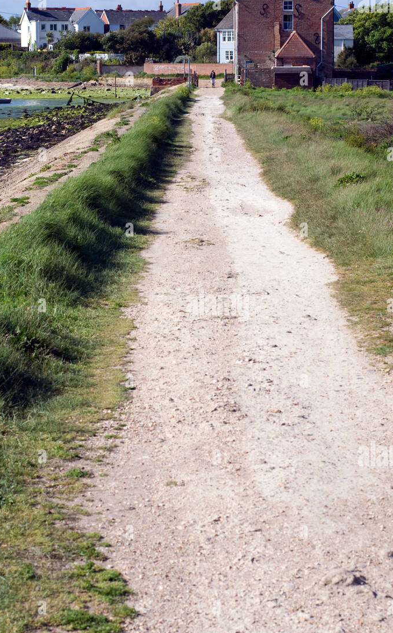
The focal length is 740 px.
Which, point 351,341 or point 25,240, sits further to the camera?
point 25,240

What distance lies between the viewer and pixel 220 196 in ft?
57.0

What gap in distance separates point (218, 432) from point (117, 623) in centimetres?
230

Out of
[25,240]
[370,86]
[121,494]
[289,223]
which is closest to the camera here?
[121,494]

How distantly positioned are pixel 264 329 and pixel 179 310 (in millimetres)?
1252

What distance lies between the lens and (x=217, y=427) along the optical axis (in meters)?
5.93

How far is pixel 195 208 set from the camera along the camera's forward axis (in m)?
15.9

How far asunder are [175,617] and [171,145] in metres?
24.1

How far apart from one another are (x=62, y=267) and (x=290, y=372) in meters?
3.86

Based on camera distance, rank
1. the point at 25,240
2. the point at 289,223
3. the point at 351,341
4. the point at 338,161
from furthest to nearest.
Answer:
1. the point at 338,161
2. the point at 289,223
3. the point at 25,240
4. the point at 351,341

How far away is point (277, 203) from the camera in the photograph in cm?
1624

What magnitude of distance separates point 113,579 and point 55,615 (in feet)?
1.36

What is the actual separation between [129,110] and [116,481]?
41.9 m

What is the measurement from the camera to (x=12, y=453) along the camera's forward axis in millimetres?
5389

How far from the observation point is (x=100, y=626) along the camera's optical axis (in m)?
3.68

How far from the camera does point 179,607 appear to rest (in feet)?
12.6

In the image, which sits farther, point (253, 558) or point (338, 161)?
point (338, 161)

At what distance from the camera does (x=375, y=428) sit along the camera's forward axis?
5.86 metres

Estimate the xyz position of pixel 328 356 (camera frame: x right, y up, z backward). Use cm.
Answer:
(135, -41, -749)

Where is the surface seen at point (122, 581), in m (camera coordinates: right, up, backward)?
(-0.41, -1.45, -4.04)

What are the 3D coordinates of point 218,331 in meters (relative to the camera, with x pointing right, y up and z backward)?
(0.25, -0.16, -8.28)

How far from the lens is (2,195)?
21.7 meters

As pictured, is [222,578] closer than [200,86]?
Yes
